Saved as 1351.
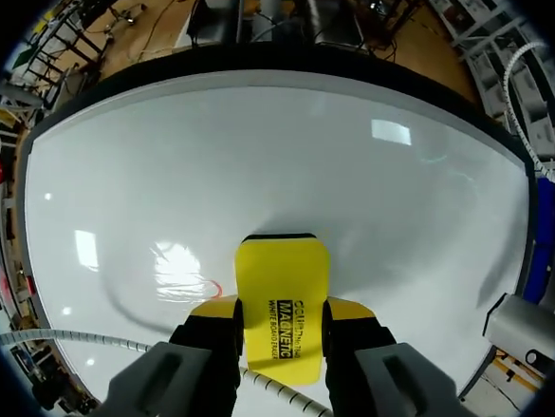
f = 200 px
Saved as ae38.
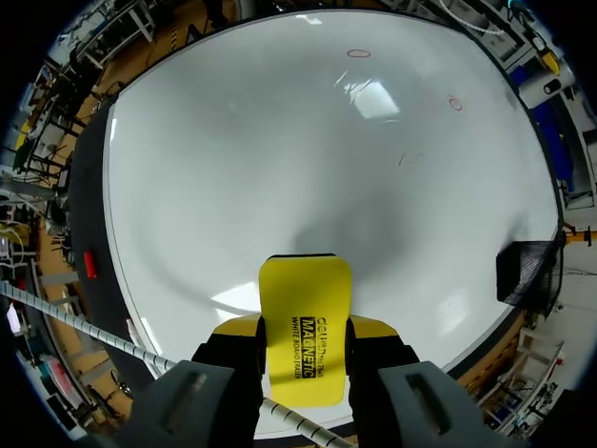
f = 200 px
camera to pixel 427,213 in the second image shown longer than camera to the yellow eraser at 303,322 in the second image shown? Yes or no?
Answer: yes
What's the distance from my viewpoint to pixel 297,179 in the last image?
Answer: 17.1 cm
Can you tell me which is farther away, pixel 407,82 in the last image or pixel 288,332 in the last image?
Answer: pixel 407,82 in the last image
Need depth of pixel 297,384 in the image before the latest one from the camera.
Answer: 8.7 cm
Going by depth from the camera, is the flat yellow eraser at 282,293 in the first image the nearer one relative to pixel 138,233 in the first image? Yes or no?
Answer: yes
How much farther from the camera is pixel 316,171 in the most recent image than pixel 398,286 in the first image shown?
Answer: 4.5 cm
